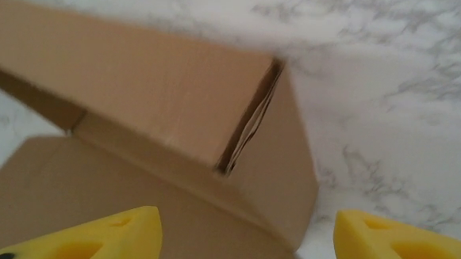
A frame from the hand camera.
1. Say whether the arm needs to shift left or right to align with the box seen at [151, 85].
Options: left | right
left
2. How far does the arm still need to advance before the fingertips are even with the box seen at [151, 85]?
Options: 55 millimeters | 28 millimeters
55 millimeters
